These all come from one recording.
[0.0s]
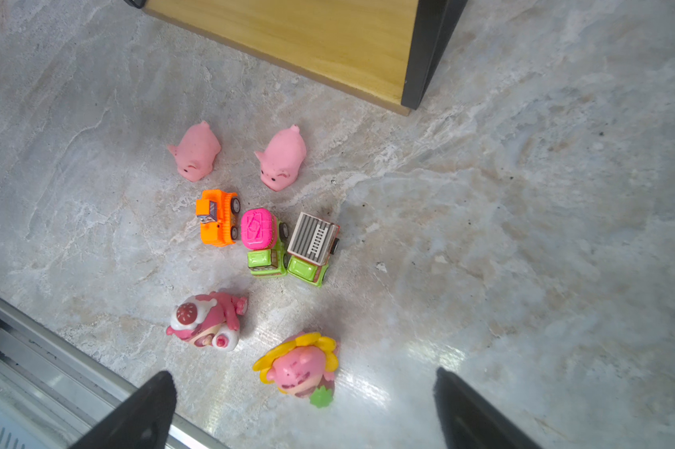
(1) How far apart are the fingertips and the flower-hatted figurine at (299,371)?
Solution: about 3.0 inches
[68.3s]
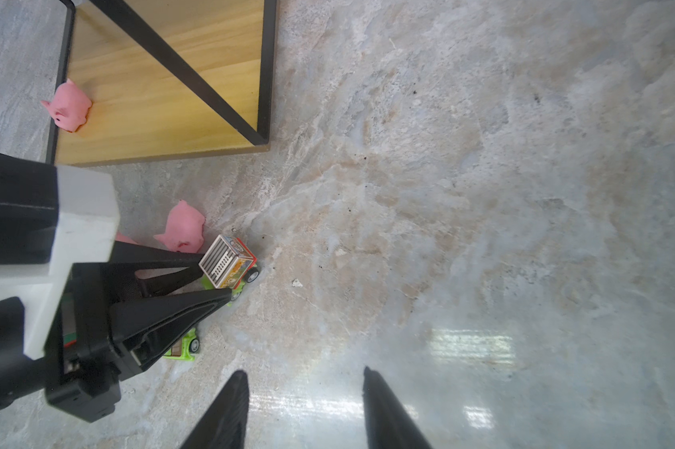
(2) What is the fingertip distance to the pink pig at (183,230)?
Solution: about 7.1 inches
